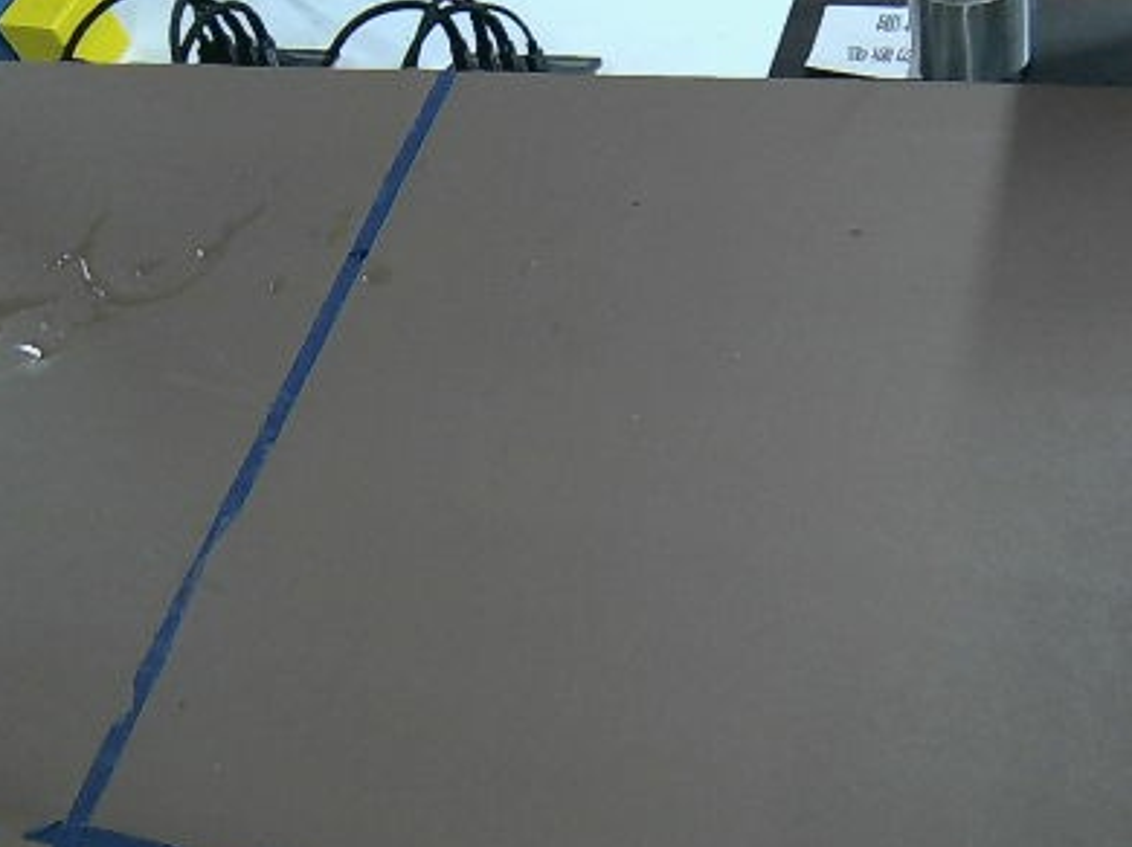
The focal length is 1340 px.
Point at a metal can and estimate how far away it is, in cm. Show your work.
Pixel: (970, 7)
Edge pixels: (909, 2), (1034, 2)
Apparent size = 1034 - 909 = 125 px
True size ≈ 5.4 cm
Distance = focal length * true size / apparent size = 1340 * 5.4 / 125 = 57.9 cm
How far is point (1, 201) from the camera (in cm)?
67.5
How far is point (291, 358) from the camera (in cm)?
58.3
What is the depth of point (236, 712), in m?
0.500
